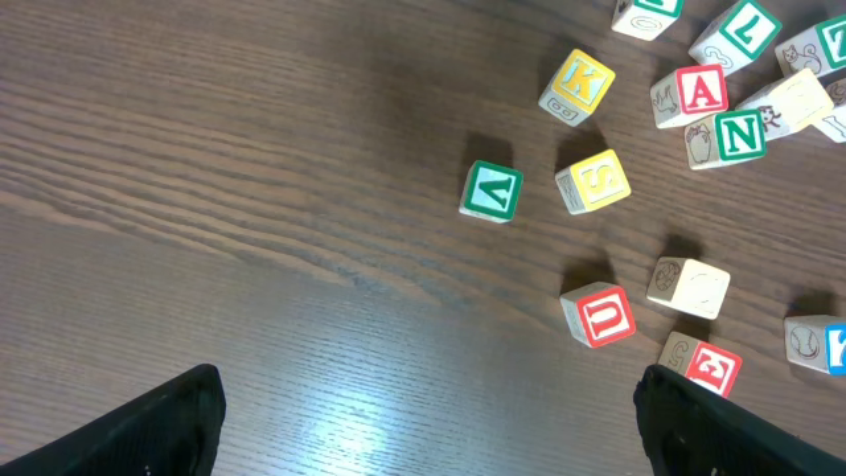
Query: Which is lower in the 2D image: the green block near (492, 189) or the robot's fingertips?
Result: the robot's fingertips
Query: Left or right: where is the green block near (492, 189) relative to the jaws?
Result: right
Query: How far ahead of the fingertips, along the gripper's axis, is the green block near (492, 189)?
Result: approx. 17.3 centimeters
